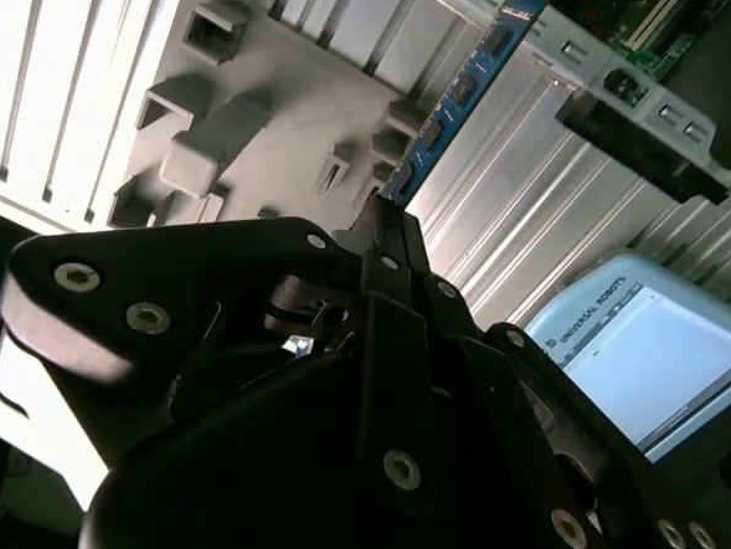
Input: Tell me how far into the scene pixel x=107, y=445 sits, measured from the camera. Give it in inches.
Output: approx. 2.6in
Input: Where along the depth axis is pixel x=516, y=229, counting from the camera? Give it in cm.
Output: approx. 43.8cm
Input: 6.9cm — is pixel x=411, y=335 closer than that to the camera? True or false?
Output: false
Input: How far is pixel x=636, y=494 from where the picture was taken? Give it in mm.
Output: approx. 92mm
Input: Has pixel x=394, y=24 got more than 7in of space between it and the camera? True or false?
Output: true
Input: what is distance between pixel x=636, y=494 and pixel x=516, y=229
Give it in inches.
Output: approx. 14.4in
